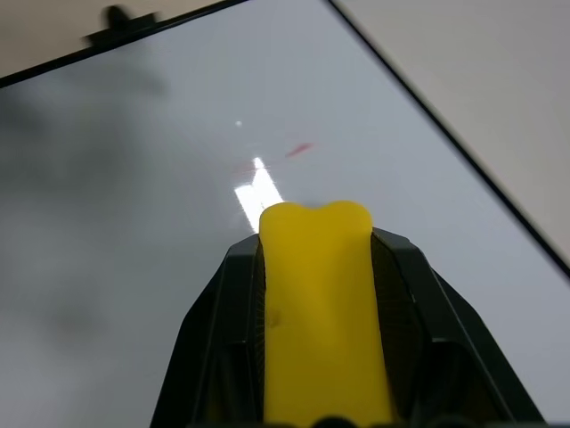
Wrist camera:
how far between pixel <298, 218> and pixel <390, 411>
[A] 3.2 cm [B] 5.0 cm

B

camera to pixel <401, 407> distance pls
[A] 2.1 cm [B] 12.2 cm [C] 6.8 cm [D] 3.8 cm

C

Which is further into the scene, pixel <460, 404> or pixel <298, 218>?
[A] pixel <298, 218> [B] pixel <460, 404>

A

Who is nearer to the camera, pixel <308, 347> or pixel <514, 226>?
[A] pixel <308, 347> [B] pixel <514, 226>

A

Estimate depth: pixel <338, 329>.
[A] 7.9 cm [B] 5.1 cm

A

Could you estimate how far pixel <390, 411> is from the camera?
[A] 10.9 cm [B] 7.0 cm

B

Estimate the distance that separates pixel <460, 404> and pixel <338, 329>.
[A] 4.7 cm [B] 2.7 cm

B

